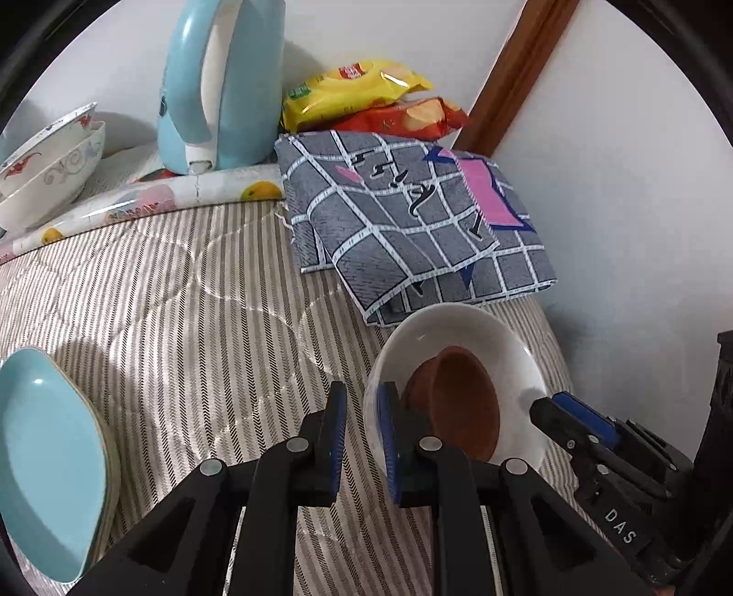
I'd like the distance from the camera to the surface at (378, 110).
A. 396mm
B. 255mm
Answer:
B
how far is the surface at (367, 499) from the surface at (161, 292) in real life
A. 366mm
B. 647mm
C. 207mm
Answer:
C
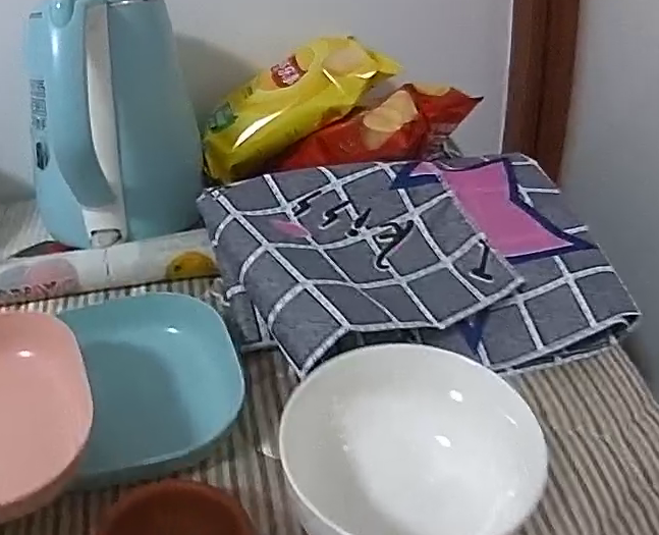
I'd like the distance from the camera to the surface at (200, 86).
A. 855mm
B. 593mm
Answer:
B
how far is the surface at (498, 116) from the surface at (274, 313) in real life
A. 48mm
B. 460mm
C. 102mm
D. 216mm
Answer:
B
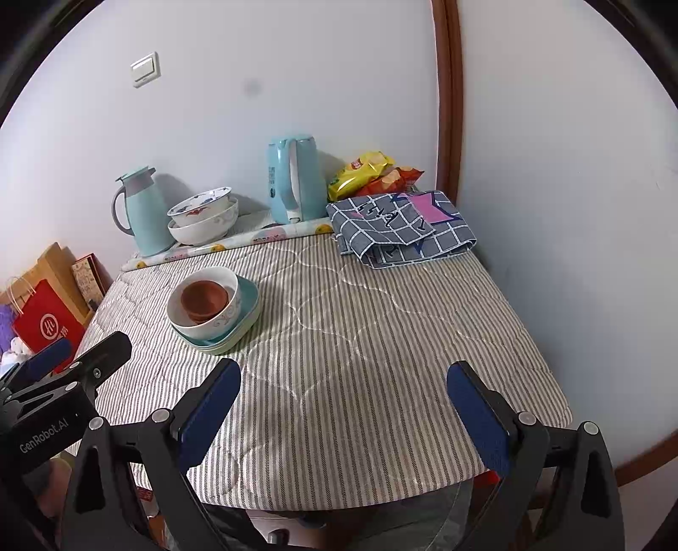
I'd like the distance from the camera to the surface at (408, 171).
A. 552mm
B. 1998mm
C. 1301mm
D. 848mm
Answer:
A
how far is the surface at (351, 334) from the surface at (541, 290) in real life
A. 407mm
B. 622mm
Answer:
A
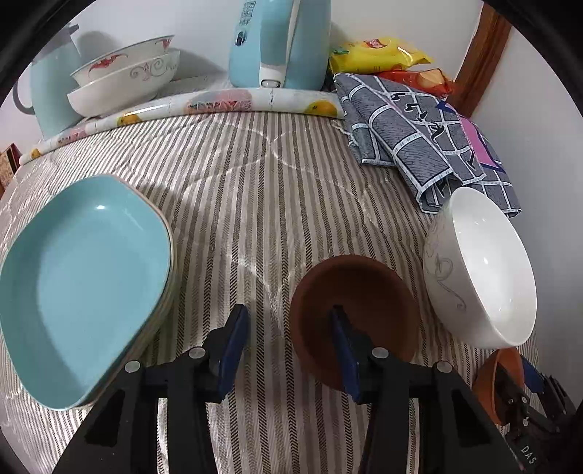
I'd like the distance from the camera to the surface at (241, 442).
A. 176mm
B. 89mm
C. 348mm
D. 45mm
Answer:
B
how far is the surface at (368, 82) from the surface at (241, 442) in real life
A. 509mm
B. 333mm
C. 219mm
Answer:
B
